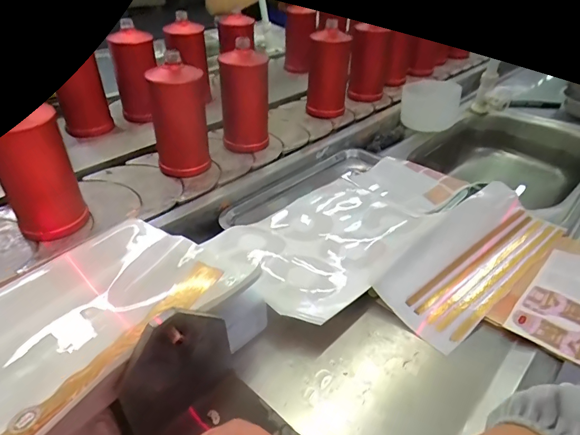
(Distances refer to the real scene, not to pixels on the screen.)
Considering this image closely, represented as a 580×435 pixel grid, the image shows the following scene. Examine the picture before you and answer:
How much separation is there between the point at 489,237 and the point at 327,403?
1.192 ft

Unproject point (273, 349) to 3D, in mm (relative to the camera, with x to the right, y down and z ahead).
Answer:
(-18, 147, 445)

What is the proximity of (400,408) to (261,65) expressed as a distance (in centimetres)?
56.7

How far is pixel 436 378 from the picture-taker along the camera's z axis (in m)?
0.404

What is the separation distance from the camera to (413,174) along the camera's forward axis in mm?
716

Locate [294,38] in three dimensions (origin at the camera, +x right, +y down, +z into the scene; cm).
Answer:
(1.2, -47.0, 105.0)

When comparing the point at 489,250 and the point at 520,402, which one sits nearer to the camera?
the point at 520,402

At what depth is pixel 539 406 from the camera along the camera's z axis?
0.264 metres

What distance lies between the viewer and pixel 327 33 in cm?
83.7

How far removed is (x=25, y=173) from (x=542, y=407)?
0.602 meters

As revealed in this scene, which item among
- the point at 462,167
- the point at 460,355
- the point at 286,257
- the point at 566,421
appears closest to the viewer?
the point at 566,421

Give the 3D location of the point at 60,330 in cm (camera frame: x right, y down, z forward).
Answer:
(-22.7, 11.1, 39.5)

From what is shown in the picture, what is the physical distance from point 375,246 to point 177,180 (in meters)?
0.352

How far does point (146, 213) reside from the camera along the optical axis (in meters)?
0.586

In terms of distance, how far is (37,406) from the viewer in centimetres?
32.5

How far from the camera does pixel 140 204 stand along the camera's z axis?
619mm

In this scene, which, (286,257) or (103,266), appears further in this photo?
(286,257)

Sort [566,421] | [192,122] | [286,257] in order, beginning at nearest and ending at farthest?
[566,421] → [286,257] → [192,122]

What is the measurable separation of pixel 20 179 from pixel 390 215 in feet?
1.737

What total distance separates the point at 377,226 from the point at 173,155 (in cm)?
35.8

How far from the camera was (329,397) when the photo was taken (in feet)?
1.261

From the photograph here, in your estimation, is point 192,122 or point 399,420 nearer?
point 399,420

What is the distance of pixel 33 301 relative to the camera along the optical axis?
1.385 feet
